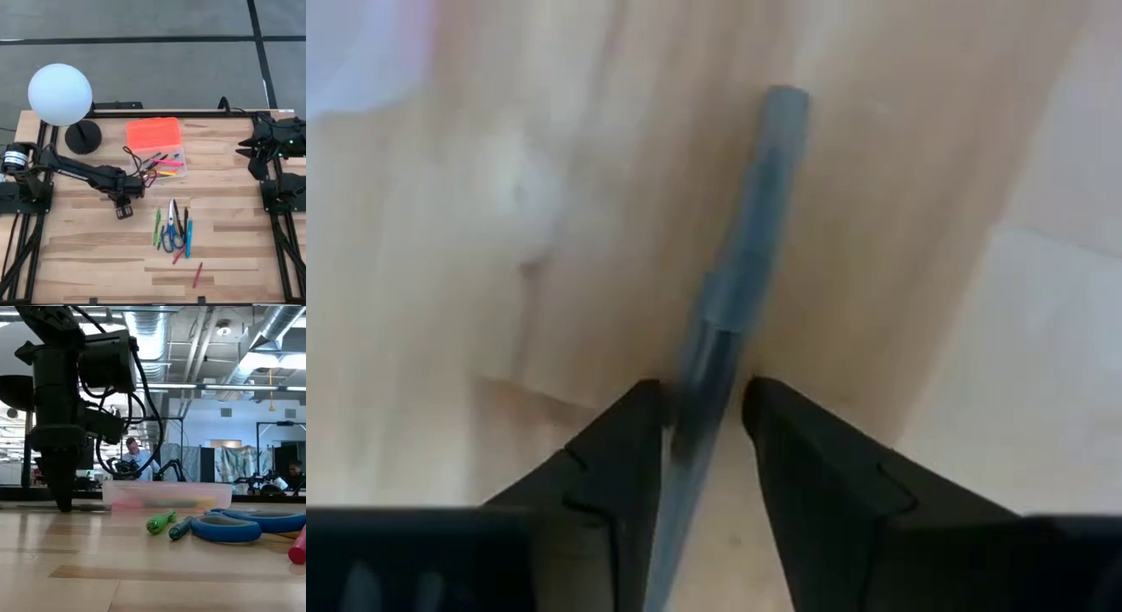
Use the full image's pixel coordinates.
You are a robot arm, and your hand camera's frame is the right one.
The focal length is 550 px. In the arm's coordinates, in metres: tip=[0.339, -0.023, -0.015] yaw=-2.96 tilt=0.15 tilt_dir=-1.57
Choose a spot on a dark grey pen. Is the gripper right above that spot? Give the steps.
Dark grey pen: pixel (743, 255)
Where the gripper would land: (714, 408)
Error right in the image ≈ 0.004 m
Error up in the image ≈ 0.032 m
Image right, in the arm's axes = (cos(yaw), sin(yaw)) = (cos(-2.96), sin(-2.96)) = (-0.984, -0.181)
Image up, in the arm's axes = (-sin(yaw), cos(yaw)) = (0.181, -0.984)
Move = error right × image right + error up × image up = 0.004 × (-0.984, -0.181) + 0.032 × (0.181, -0.984) = (0.002, -0.032) m
New position = tip + move = (0.339, -0.023) + (0.002, -0.032) = (0.341, -0.055) m
Length of the move = √(0.002² + (-0.032)²) = 0.032 m
Lined up (within 0.02 m)? 0.032 ≥ 0.02, so no
